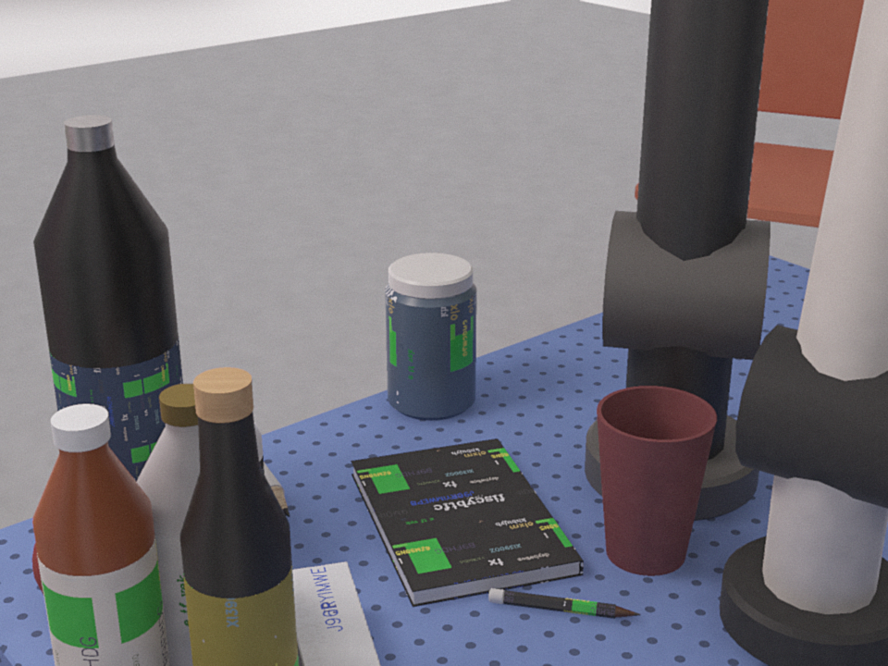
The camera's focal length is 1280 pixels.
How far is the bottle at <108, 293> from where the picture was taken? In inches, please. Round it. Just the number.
33
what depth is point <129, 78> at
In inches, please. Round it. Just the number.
205
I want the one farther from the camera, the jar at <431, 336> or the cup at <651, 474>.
jar
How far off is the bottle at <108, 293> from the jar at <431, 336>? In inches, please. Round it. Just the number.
12
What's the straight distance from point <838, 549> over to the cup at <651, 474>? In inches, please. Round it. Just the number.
5
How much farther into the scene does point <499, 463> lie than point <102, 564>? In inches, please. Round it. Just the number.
13
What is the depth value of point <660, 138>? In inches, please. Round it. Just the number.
35
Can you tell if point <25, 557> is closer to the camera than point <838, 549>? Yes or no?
No
